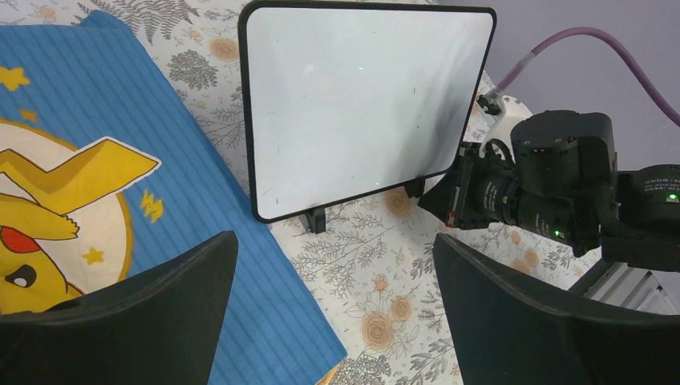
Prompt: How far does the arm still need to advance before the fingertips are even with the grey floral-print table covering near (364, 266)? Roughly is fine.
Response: Around 12 cm.

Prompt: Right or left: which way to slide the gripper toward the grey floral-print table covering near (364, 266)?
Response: Right.

